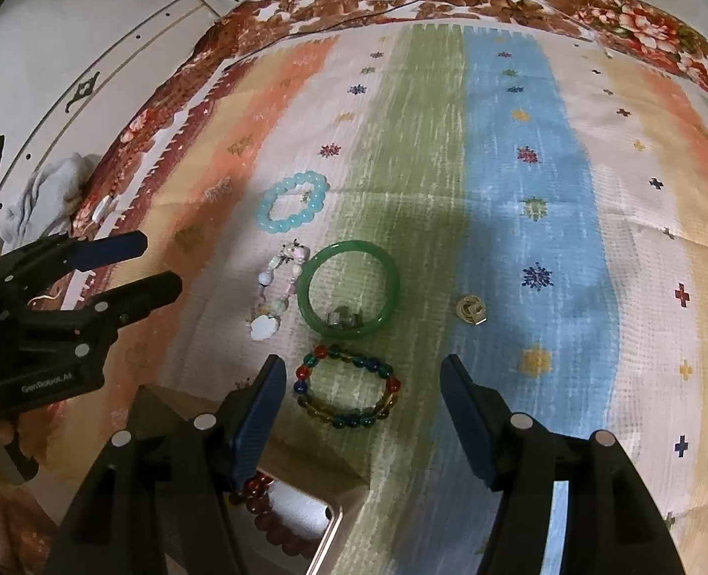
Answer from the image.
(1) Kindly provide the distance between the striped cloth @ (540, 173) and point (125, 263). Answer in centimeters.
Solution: about 47.0 cm
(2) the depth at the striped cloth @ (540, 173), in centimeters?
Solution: about 21.3 cm
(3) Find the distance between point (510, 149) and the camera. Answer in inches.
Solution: about 9.1 in
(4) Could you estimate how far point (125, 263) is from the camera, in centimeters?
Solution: about 31.6 cm
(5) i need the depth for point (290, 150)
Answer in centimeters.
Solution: about 30.7 cm
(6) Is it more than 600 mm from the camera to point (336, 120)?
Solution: nope
